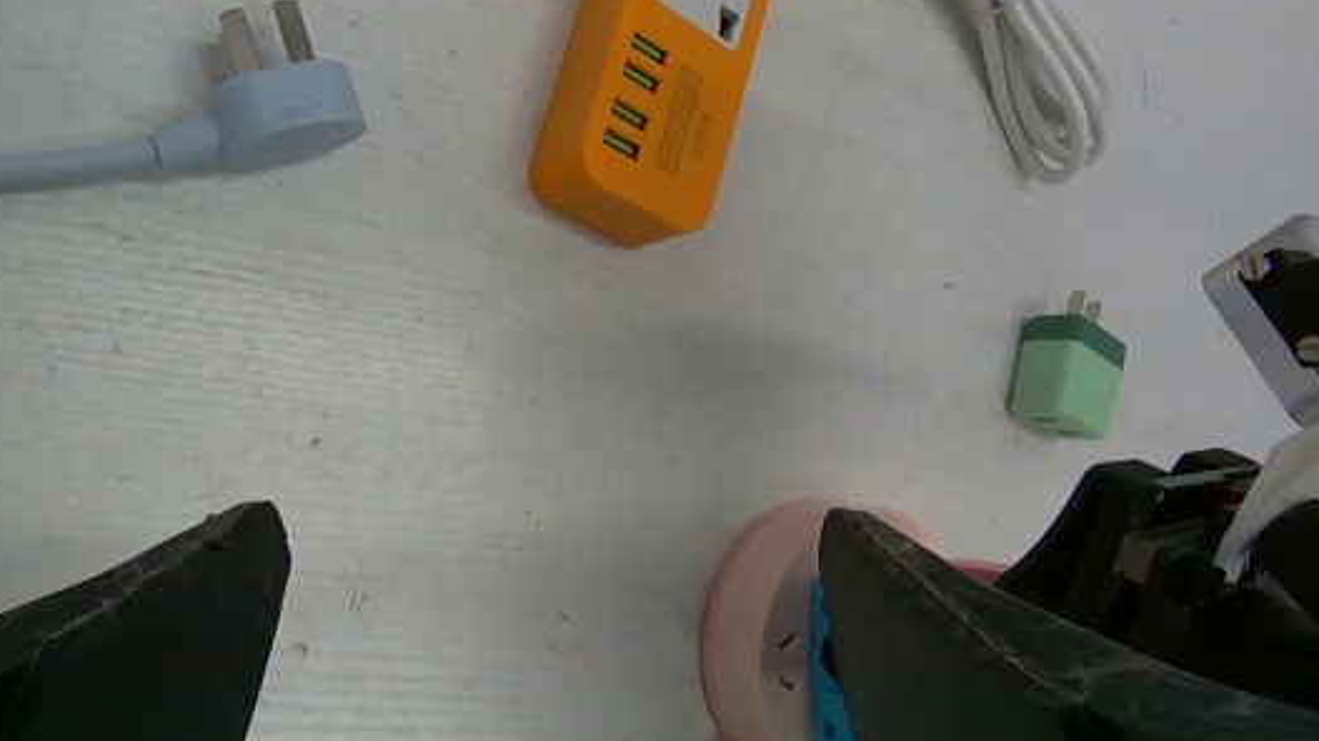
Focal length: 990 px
Prompt: Identify the one closer to the camera: the orange power strip or the small green adapter.
Response: the orange power strip

Prompt: Could you tell me whether the small green adapter would fit into a gap 0.019 metres wide?
Response: no

Prompt: What is the distance between the small green adapter at (1072, 361) and the orange power strip at (639, 128), measured point to point in metres?
Response: 0.229 metres

Prompt: So how far away from us is the pink round socket at (757, 622) in this picture in metres?
Response: 0.316 metres

